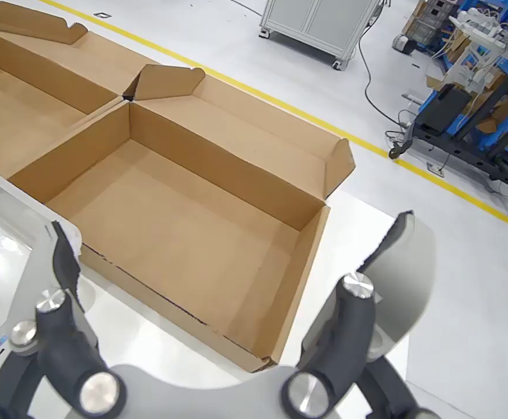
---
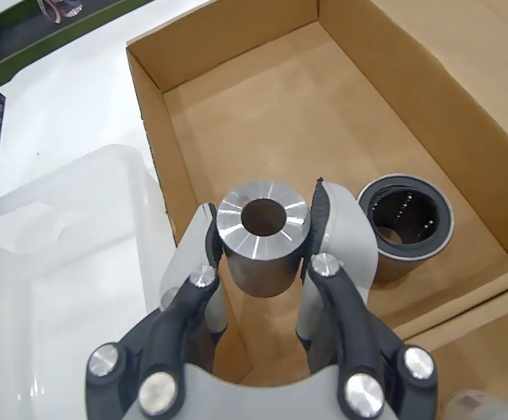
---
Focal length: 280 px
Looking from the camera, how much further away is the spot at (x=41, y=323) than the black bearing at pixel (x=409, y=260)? 12.6 cm
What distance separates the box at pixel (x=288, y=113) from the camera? 26.7 cm
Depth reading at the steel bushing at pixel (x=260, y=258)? 10.2 cm
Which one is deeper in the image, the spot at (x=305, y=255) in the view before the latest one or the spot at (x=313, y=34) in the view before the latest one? the spot at (x=313, y=34) in the view before the latest one
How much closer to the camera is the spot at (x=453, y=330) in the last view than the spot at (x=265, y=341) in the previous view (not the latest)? 16.0 cm
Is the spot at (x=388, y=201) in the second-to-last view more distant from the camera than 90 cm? yes
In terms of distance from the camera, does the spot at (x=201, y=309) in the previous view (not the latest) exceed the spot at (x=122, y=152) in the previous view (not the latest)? no
